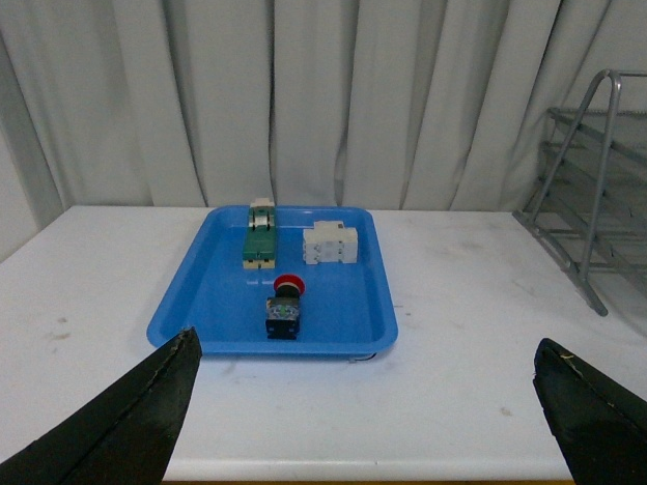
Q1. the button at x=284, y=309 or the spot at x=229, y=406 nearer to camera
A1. The spot at x=229, y=406, I think.

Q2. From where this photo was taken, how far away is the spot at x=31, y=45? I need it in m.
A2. It's about 0.587 m away.

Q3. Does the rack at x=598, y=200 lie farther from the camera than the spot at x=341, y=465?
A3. yes

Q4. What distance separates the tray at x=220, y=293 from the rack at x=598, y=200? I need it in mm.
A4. Close to 490 mm.

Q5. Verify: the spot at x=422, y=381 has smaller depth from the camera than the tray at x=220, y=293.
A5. yes

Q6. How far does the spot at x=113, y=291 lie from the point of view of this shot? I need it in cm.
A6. 53.2 cm or so.

